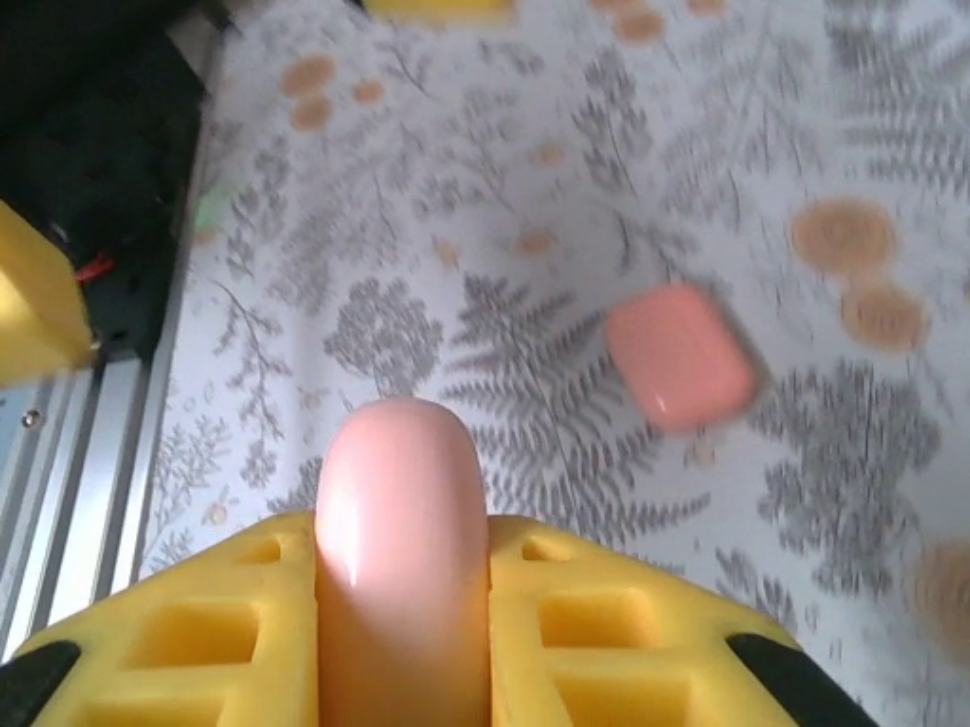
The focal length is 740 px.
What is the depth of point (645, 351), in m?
0.289
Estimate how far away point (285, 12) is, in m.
0.552
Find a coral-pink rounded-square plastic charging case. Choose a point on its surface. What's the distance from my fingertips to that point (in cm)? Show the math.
Where the fingertips would meet: pixel (401, 553), depth ≈ 9.3 cm
Coral-pink rounded-square plastic charging case: pixel (677, 354), depth ≈ 28.3 cm
Forward = object depth - fingertip depth = 28.3 - 9.3 = 19.0 cm
Right of the fingertips ≈ 10.8 cm
Down from the fingertips ≈ -0.4 cm
Total distance = √(forward² + right² + down²) = √(19.0² + 10.8² + (-0.4)²) = 21.9 cm
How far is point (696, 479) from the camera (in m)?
0.273
